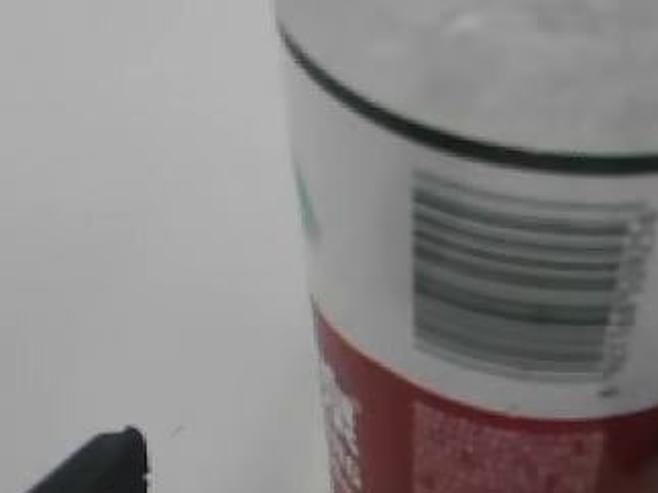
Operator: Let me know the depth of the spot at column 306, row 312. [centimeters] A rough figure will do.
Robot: Approximately 24 centimeters.
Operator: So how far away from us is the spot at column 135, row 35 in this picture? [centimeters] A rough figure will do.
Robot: Approximately 33 centimeters.
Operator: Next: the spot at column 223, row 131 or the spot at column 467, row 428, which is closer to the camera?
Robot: The spot at column 467, row 428.
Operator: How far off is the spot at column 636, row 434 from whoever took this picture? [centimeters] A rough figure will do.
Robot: Approximately 11 centimeters.
